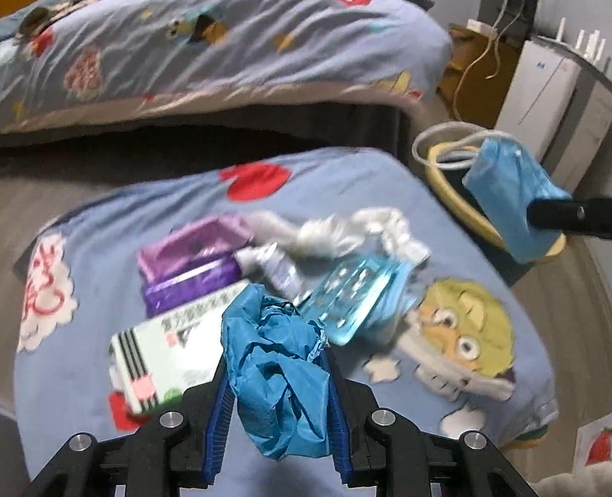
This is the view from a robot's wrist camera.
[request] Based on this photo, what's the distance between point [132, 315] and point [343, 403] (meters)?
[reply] ~0.231 m
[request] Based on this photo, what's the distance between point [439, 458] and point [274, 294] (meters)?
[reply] ~0.227 m
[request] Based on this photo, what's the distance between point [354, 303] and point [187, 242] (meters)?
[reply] ~0.163 m
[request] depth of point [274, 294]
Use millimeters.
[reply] Maybe 277 mm.
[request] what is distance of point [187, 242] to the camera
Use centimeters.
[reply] 28.2 cm or so.
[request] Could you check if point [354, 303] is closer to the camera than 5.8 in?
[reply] No.
